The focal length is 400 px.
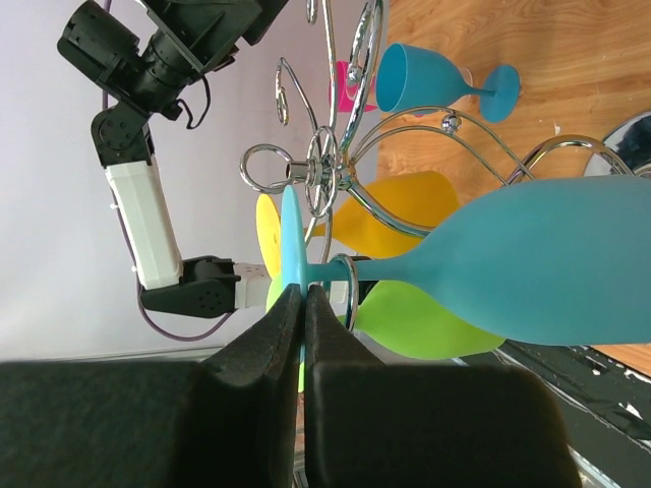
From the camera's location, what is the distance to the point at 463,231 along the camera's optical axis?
147 millimetres

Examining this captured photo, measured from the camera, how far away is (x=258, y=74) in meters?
0.855

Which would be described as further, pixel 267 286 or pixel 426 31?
pixel 426 31

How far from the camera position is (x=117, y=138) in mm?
463

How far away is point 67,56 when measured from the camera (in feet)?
1.348

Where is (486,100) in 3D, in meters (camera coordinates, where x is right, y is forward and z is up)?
(0.232, 0.555, 0.200)

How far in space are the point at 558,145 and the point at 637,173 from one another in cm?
10.9

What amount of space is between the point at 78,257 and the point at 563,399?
89.2 centimetres

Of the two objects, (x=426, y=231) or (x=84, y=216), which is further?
(x=84, y=216)

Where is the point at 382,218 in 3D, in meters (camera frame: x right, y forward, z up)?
(0.038, 0.251, 0.015)

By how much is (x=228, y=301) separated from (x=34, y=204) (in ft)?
1.687

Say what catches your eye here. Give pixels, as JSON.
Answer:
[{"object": "teal glass", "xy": [529, 266]}]

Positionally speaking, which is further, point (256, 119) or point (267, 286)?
point (256, 119)

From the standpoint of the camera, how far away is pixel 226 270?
0.602 metres

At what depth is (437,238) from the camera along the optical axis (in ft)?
0.507

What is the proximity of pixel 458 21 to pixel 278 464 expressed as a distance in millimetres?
708

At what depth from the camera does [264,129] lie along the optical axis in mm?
886

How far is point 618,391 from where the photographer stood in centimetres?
38.8
